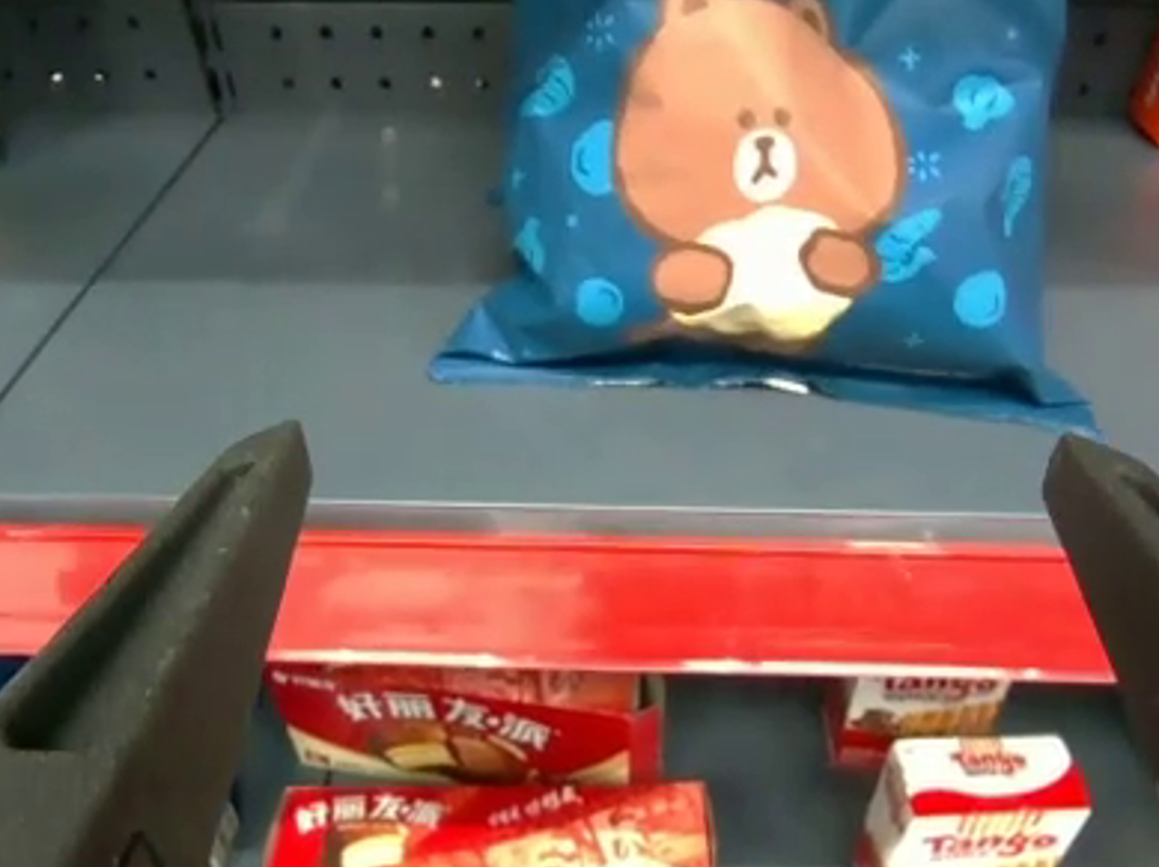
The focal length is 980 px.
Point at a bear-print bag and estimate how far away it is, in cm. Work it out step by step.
Pixel: (782, 105)
Endpoints: (502, 190), (1041, 190)
Span in pixels = 1041 - 502 = 539 px
Physical span ≈ 17.2 cm
Depth = focal length · physical span / span in pixels = 980 · 17.2 / 539 = 31.3 cm
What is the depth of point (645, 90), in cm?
28.9
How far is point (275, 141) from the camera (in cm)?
47.8
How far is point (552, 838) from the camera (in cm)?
55.5
